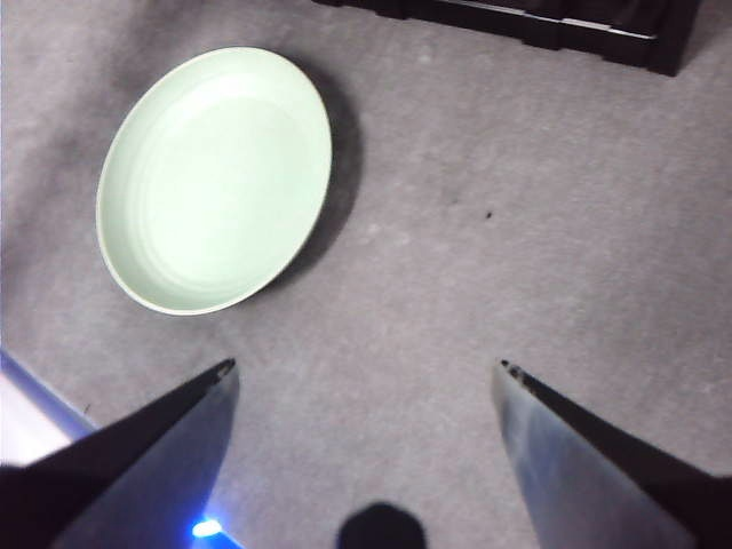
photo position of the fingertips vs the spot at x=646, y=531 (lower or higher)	higher
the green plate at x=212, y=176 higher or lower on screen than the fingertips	higher
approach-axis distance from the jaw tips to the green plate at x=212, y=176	280 mm
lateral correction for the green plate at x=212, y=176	left
